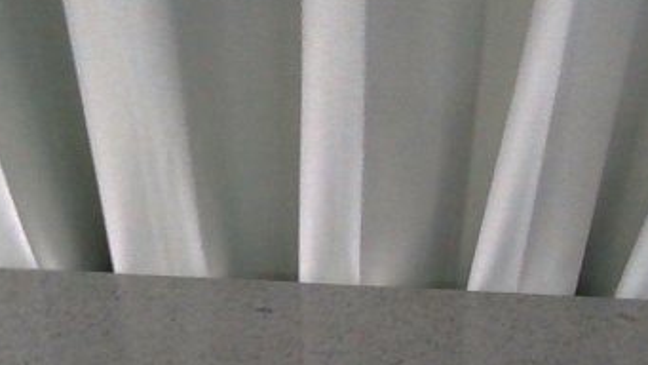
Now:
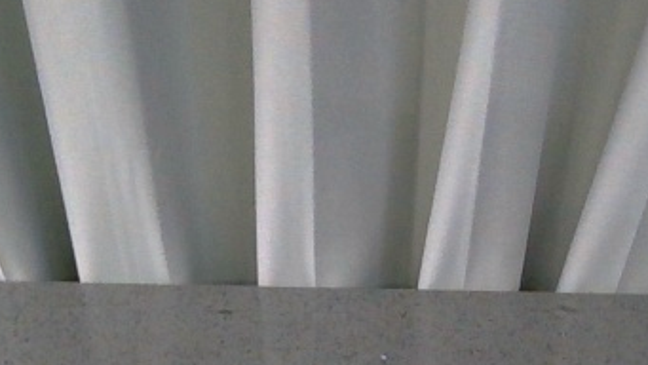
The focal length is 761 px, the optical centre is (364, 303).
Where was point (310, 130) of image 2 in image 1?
[361, 121]
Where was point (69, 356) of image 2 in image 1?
[102, 354]
